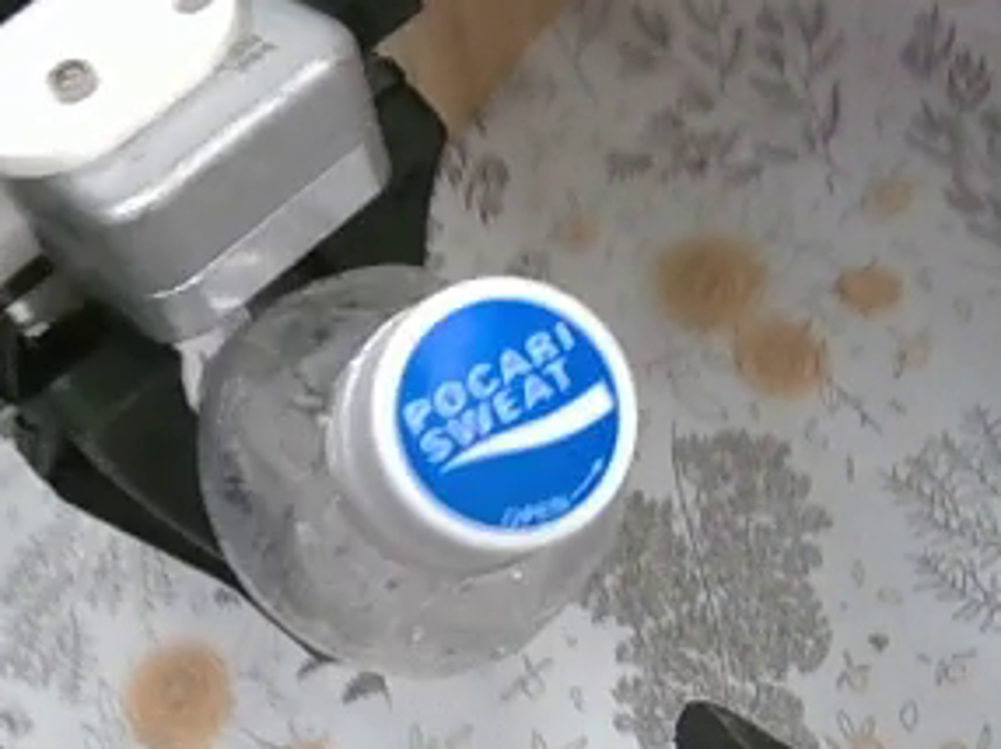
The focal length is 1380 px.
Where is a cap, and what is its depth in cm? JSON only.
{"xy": [488, 407], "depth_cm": 14.1}
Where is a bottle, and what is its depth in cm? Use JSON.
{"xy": [418, 442], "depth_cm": 14.1}
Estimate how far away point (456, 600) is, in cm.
17.8
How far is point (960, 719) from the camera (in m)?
0.410
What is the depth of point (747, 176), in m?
0.501
